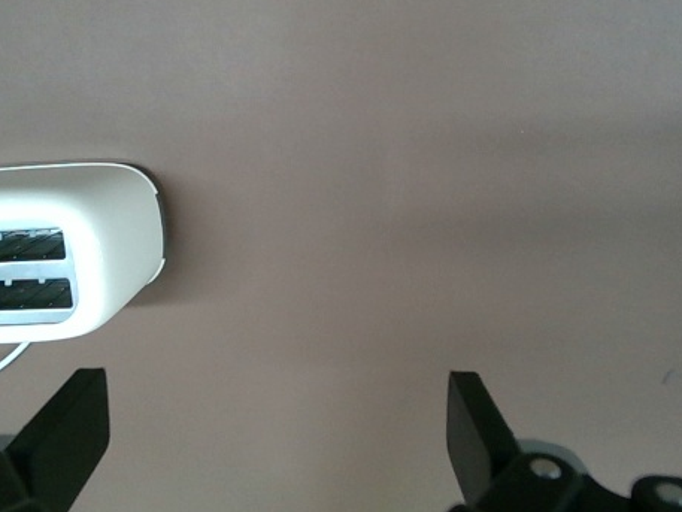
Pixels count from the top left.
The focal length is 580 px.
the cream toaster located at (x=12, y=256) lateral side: Left.
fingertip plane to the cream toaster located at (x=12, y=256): 31.4 centimeters.
